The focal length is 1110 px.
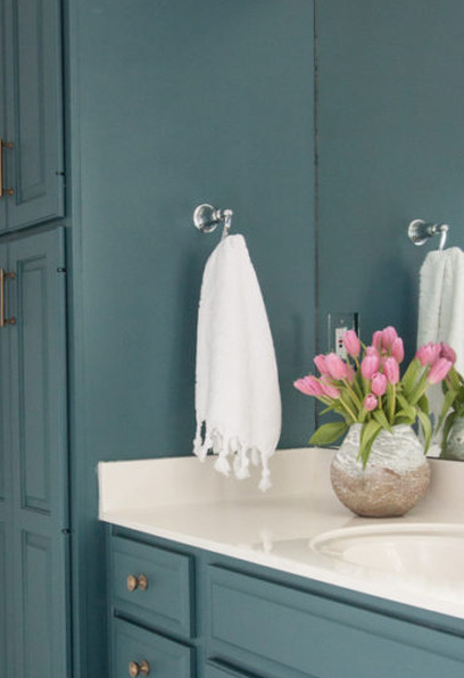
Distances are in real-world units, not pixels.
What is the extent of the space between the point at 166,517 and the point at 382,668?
2.43 feet

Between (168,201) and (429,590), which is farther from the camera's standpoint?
(168,201)

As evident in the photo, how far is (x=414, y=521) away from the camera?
6.57 ft

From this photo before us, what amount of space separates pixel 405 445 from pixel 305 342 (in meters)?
0.47

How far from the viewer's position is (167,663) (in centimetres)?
197

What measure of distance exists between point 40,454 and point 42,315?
11.4 inches

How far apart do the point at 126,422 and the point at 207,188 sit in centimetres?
52

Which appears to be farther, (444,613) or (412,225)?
(412,225)

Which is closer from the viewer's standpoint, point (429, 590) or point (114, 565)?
point (429, 590)

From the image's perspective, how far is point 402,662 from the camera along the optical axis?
142 centimetres

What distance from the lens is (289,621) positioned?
1.64 metres

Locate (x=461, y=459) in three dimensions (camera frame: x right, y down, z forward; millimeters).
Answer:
(437, 230, 2119)

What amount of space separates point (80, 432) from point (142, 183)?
517 millimetres

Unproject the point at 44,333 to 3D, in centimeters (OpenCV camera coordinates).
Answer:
(-38, -1, 227)

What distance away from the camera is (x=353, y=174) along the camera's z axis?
7.80 ft

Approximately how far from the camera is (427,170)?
2.18m

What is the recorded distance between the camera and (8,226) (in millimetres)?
2431

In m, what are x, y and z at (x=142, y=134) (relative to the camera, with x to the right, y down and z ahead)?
(-0.18, -0.41, 2.25)

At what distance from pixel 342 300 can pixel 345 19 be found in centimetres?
60

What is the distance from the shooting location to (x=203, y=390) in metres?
2.23

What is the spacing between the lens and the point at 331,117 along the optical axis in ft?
7.99
